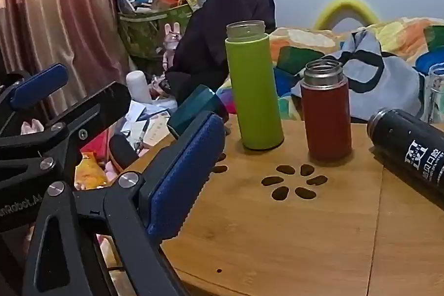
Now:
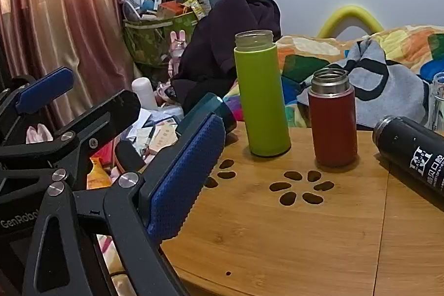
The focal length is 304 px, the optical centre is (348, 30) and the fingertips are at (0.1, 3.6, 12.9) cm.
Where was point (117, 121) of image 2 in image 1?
[107, 113]
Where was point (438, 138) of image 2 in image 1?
[434, 132]
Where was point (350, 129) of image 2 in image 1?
[343, 121]
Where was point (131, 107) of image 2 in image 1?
[122, 99]
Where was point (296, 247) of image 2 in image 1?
[288, 244]
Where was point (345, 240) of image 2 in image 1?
[338, 237]
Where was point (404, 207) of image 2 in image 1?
[399, 202]
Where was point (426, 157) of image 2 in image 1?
[421, 151]
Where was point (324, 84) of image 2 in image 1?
[317, 76]
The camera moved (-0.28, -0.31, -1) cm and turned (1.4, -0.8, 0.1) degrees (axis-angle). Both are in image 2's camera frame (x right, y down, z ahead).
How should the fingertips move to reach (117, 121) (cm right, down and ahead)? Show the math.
In image 1: (107, 113)
Lens distortion: too large to triangulate
Depth ≈ 11.1 cm
Right of the camera ≈ -11.2 cm
Down from the camera ≈ 4.5 cm
From the fingertips = (right, down, depth) - fingertips = (-11.2, 4.5, 11.1) - (0.1, 3.6, 12.9) = (-11.3, 0.9, -1.8) cm
Between the fingers? no
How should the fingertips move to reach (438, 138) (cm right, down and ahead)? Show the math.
In image 1: (434, 132)
Lens distortion: too large to triangulate
Depth ≈ 33.4 cm
Right of the camera ≈ 10.7 cm
Down from the camera ≈ 12.9 cm
From the fingertips = (right, down, depth) - fingertips = (10.7, 12.9, 33.4) - (0.1, 3.6, 12.9) = (10.6, 9.3, 20.5) cm
Between the fingers? no
